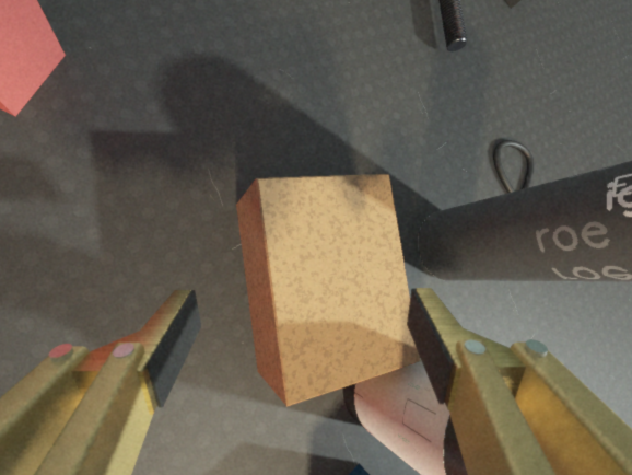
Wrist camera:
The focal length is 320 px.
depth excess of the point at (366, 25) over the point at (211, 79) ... 5.2 cm.
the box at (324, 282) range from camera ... 14.6 cm.
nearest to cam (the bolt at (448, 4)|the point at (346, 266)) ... The point at (346, 266).
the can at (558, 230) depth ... 14.7 cm.
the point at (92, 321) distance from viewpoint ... 15.7 cm.
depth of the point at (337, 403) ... 20.1 cm.
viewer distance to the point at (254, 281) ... 16.7 cm.
